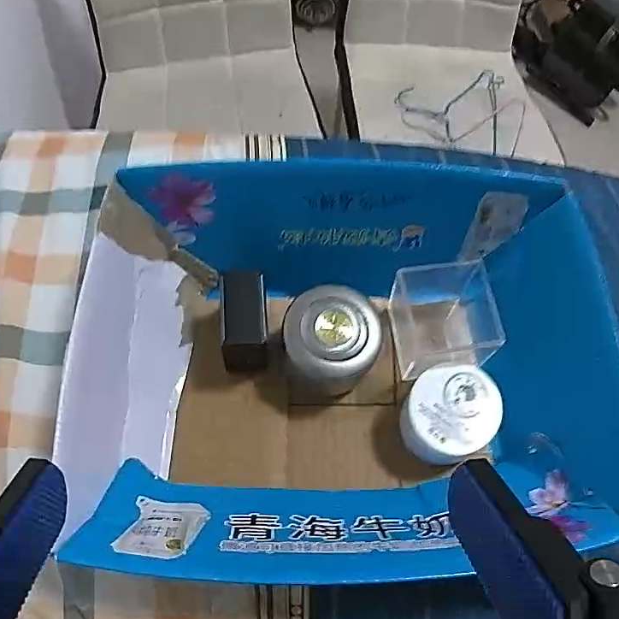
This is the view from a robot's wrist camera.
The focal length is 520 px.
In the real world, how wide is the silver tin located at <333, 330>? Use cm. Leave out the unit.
6.4
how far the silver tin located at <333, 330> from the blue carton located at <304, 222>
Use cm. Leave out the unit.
7.8
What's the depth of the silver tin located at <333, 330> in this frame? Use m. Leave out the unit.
0.338
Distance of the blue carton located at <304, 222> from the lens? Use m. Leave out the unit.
0.357
